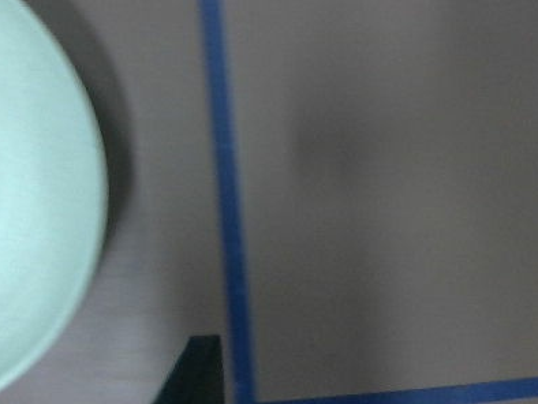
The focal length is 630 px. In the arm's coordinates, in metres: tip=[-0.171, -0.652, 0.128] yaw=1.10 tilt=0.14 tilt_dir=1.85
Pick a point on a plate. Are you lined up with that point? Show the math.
Plate: pixel (12, 164)
Going straight down, the gripper lands at: (361, 243)
Gap right in the picture ~ -0.148 m
Gap up in the picture ~ 0.041 m
Picture right, in the arm's axes = (cos(yaw), sin(yaw)) = (cos(1.10), sin(1.10)) = (0.454, 0.891)
Picture up, in the arm's axes = (-sin(yaw), cos(yaw)) = (-0.891, 0.454)
Move = gap right * picture right + gap up * picture up = -0.148 * (0.454, 0.891) + 0.041 * (-0.891, 0.454) = (-0.104, -0.113) m
Target = tip + move = (-0.171, -0.652) + (-0.104, -0.113) = (-0.275, -0.765) m
Length of the move = sqrt((-0.104)**2 + (-0.113)**2) = 0.154 m
Lined up (within 0.02 m)? 0.154 >= 0.02, so no
